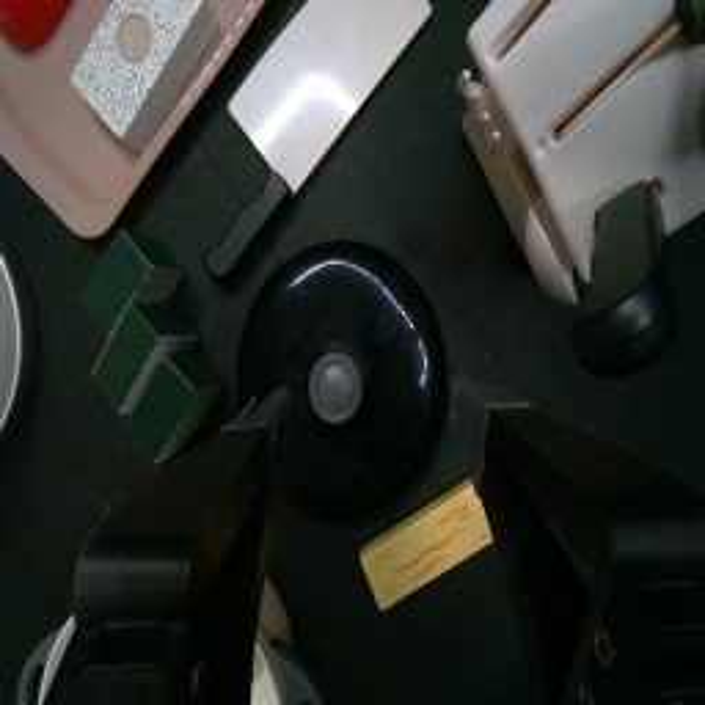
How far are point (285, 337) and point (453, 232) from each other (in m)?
0.092

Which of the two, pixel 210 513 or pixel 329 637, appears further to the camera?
pixel 329 637

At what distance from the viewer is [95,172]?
0.765 ft

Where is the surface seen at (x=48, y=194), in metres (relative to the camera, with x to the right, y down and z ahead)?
(-0.165, -0.063, 0.230)

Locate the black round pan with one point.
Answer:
[331,334]

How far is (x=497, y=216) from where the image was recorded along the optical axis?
0.703 feet

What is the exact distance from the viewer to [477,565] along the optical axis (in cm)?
21.5

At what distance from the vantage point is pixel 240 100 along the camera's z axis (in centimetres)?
22.3

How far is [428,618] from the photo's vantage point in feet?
0.713

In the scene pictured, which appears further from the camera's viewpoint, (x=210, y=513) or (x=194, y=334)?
(x=194, y=334)

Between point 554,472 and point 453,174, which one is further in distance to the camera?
point 453,174

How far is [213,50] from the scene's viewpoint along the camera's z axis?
0.717 ft

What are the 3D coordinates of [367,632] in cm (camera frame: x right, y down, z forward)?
(0.7, 10.8, 22.0)

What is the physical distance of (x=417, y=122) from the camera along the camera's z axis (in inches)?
8.57

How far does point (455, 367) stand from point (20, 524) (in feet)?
0.809

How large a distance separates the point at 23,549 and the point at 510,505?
0.263 metres

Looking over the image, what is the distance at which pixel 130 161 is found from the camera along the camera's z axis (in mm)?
231

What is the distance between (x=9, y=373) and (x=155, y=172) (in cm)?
11.2
